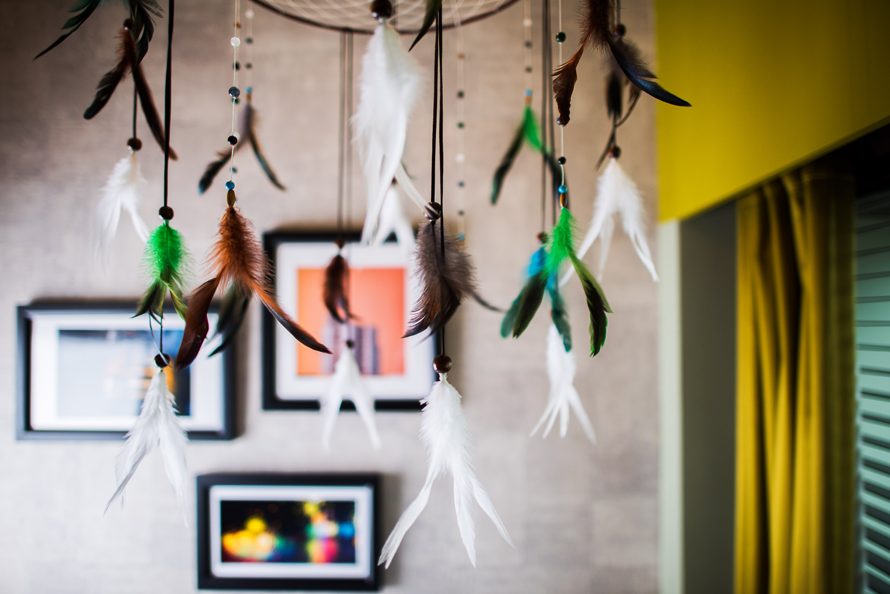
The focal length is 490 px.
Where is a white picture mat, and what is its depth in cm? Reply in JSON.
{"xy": [113, 321], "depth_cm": 83.4}
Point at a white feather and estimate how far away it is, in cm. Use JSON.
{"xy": [382, 116], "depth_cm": 36.6}
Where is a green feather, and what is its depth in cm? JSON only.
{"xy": [163, 271], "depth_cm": 40.7}
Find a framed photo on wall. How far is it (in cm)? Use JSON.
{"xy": [111, 373], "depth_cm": 83.5}
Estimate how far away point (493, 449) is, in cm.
83.2
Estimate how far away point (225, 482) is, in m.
0.818
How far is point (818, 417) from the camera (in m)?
0.587
